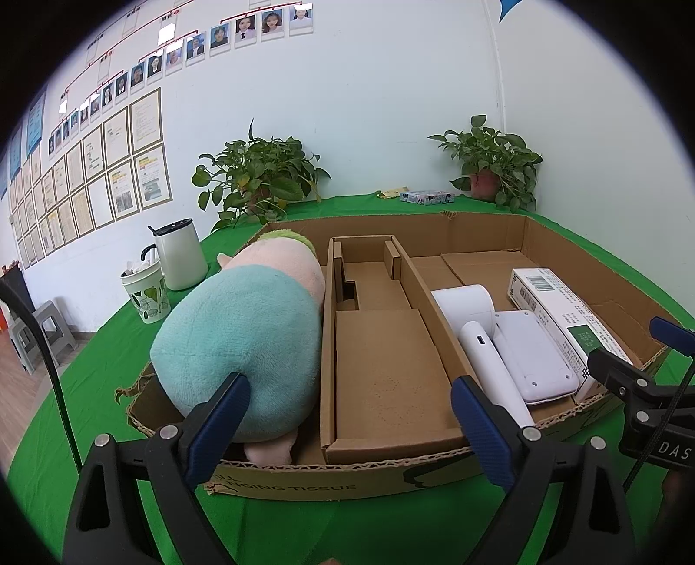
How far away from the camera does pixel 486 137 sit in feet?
2.647

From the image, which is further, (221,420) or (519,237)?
(519,237)

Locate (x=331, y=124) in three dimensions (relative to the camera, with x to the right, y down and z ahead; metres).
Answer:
(-0.073, -0.735, 0.935)

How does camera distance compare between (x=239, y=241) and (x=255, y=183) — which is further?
(x=255, y=183)

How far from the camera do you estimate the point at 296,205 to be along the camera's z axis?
1.003m

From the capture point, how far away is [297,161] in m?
0.875

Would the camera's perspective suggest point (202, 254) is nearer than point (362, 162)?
Yes

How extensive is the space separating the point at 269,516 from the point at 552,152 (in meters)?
1.172

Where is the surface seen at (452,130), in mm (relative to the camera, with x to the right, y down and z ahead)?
(425, -699, 876)

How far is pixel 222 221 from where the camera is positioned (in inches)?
32.60

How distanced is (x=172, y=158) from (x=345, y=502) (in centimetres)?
142.8

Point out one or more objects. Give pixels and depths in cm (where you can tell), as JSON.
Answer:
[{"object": "folded cardboard insert", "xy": [382, 374]}, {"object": "long white carton", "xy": [560, 309], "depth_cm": 21.9}, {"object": "white hair dryer", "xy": [482, 348]}, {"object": "green table", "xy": [87, 391]}, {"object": "teal-and-pink plush toy", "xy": [243, 335]}]

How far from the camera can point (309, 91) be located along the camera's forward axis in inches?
33.49

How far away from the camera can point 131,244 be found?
44.95 inches

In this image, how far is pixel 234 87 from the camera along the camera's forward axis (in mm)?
801

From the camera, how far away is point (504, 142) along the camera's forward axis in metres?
0.793

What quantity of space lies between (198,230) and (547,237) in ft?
4.475

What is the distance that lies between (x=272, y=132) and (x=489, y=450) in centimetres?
121.5
